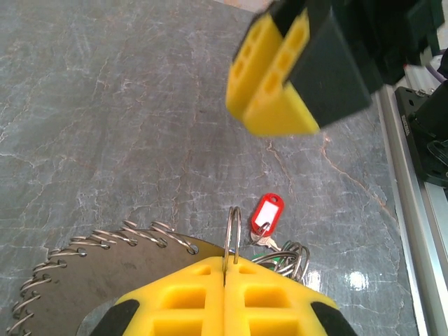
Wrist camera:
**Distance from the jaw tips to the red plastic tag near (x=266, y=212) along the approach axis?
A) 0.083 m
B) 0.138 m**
B) 0.138 m

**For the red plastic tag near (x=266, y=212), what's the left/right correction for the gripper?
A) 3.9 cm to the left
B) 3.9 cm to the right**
B) 3.9 cm to the right

